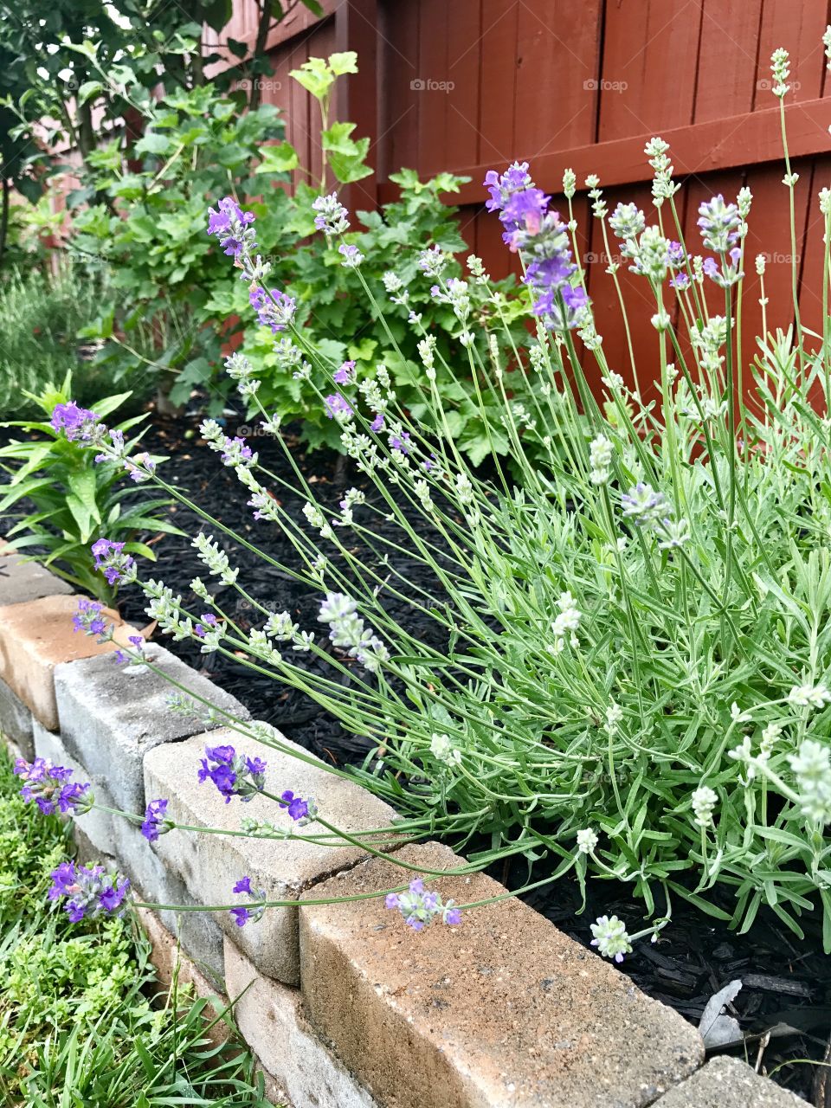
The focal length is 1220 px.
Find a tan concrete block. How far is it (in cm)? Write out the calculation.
Location: (255, 854)
Opposite edges: (184, 741), (299, 969)
Apparent span = sqrt((299 - 184)^2 + (969 - 741)^2) = 255 px
Actual span: about 22.0 cm
Depth = focal length * actual span / apparent span = 1220 * 22.0 / 255 = 105.3 cm
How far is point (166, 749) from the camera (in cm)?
116.3
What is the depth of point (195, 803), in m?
1.066
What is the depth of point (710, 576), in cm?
102.3
